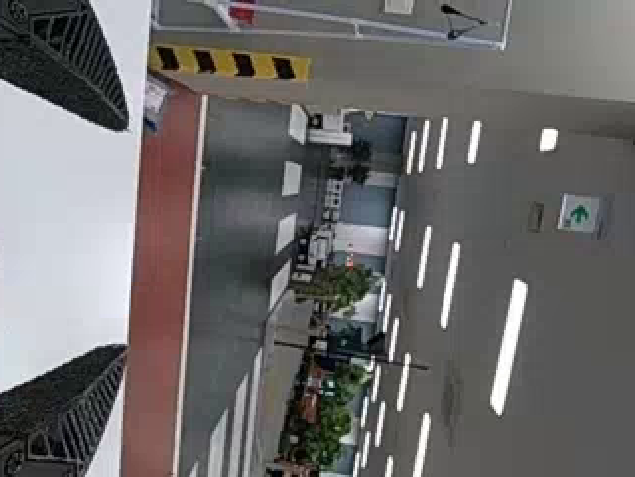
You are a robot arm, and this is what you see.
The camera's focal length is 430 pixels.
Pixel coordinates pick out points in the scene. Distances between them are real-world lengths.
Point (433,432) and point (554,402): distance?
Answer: 3.350m
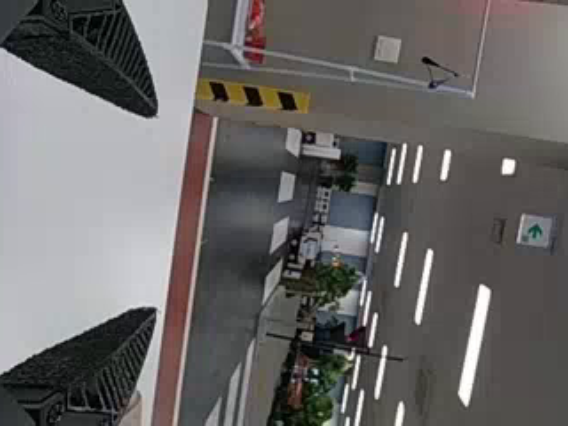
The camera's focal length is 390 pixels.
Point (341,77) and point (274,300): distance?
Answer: 6.268m
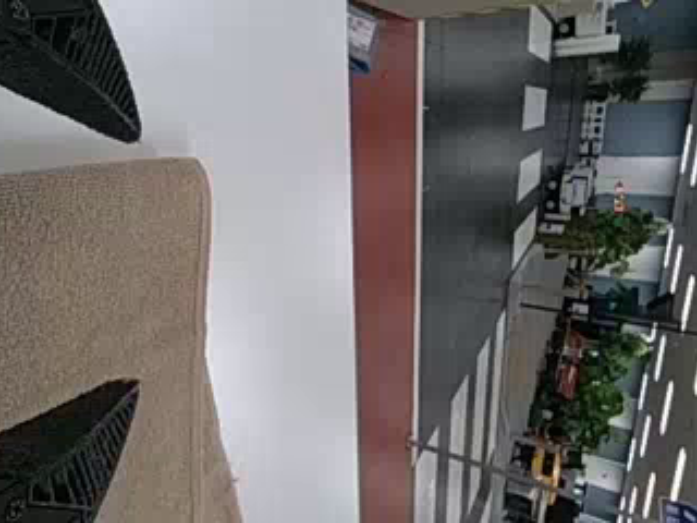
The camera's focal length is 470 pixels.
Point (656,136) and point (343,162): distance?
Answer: 13.763m
